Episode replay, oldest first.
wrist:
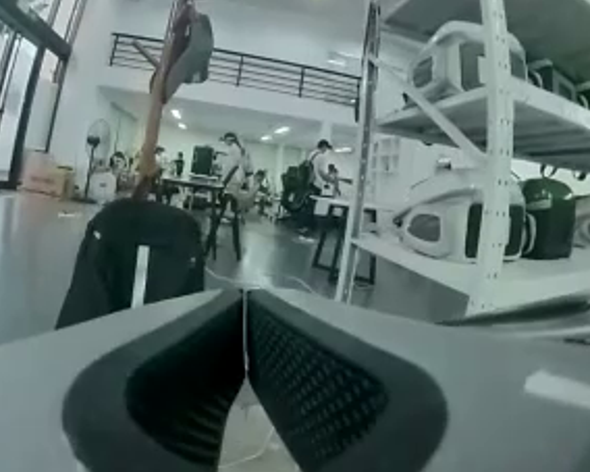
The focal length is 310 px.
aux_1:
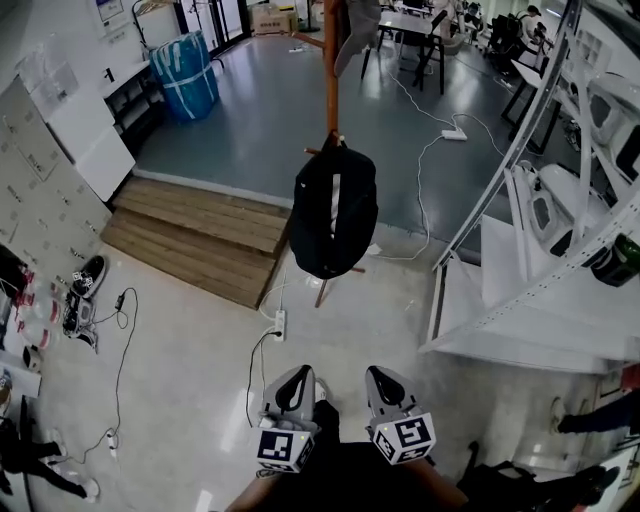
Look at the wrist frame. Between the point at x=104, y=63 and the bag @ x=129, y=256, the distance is 6.31 meters.
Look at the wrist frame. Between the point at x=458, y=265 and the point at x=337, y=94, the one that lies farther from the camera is the point at x=337, y=94.
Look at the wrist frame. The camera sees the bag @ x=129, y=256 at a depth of 0.64 meters.
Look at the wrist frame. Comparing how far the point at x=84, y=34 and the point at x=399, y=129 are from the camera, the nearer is the point at x=399, y=129.
